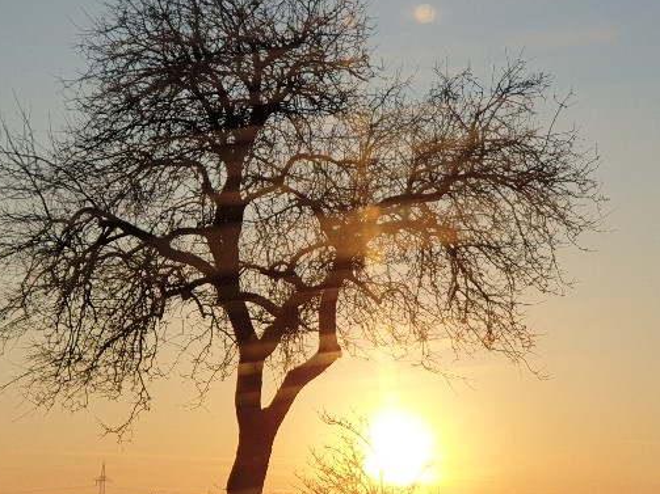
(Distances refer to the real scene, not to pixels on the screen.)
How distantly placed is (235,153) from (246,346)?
12.5 feet

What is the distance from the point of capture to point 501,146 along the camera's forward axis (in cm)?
2232

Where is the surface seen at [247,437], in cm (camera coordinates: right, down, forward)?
(-160, 372, 2295)

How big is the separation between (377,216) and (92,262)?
17.8 ft

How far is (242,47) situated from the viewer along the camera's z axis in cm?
2270

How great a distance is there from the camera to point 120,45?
22.9 meters

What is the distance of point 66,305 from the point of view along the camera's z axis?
22095mm

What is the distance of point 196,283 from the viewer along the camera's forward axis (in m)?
23.0

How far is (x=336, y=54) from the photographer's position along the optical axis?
23.2 meters

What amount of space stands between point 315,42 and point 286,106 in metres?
1.39

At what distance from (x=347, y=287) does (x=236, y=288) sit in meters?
2.25

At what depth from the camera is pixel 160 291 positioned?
22796 mm

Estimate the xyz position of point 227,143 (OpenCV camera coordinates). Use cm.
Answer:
(-199, -203, 2296)

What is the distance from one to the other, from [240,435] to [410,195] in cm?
576

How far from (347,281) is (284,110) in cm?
361

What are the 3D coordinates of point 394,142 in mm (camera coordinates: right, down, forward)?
(1251, -2038, 22578)

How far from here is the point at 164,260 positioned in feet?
75.6

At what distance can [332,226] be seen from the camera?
74.0 ft
